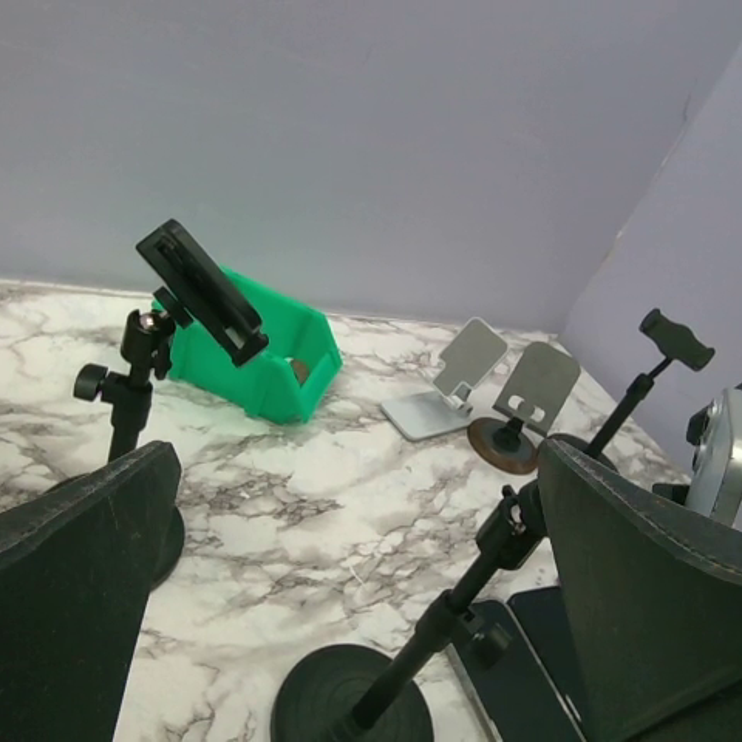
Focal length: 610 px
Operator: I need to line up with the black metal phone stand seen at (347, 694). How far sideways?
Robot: 1.9cm to the left, roughly.
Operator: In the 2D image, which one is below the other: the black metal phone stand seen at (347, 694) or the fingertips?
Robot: In the 2D image, the black metal phone stand seen at (347, 694) is below the fingertips.
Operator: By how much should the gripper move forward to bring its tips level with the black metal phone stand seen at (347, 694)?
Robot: About 1.6cm along the axis.
